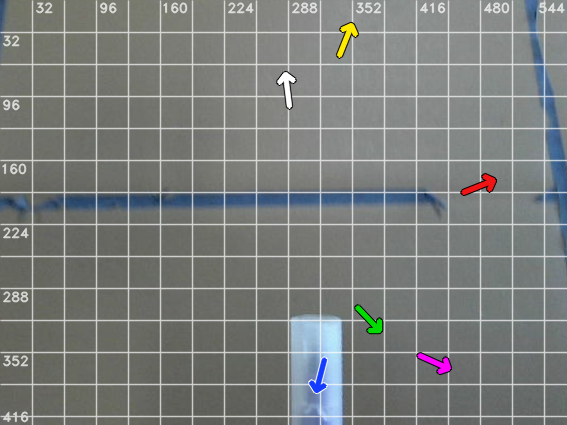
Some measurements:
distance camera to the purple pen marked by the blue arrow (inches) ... 5
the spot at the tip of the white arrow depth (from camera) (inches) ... 14
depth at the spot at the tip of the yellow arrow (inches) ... 14
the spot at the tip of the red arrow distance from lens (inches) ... 13
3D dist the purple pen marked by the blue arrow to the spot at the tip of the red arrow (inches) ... 10
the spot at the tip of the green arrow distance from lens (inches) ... 12
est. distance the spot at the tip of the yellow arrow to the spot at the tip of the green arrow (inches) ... 9
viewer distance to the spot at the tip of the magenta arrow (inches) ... 12
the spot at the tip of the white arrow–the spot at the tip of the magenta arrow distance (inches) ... 9
